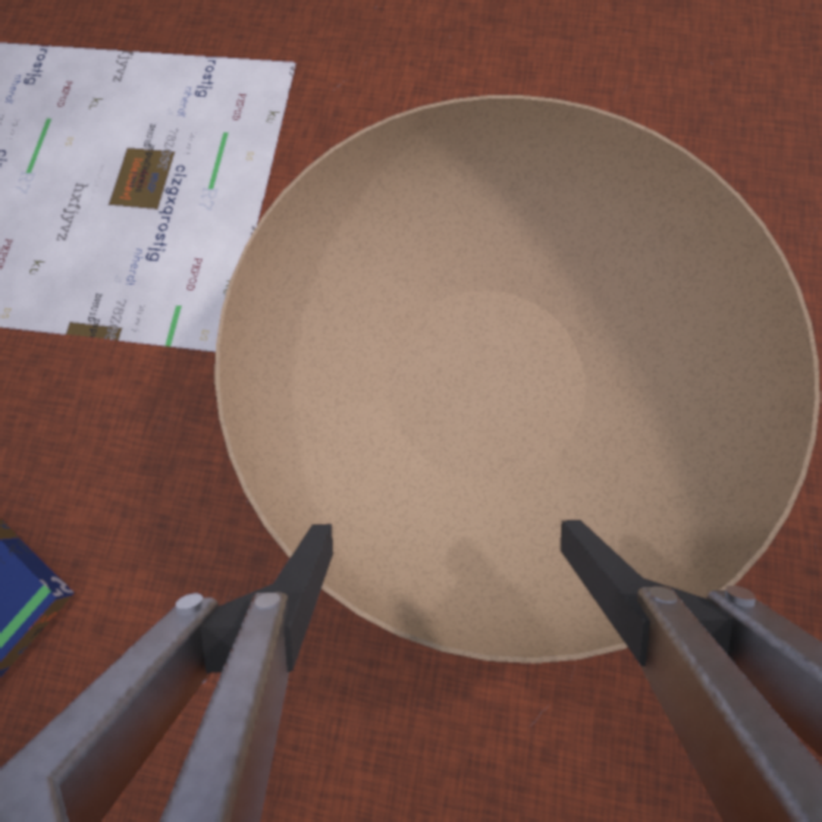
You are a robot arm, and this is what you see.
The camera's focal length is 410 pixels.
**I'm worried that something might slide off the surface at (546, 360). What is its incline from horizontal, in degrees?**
0

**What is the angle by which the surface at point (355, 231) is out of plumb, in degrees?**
47

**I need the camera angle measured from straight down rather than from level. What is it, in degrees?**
13

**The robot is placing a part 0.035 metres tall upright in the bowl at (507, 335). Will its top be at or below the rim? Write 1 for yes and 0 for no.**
1

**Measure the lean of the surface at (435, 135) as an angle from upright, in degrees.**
13

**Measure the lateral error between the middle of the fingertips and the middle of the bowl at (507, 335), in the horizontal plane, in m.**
0.080

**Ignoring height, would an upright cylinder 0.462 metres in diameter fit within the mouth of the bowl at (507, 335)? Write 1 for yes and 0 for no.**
0

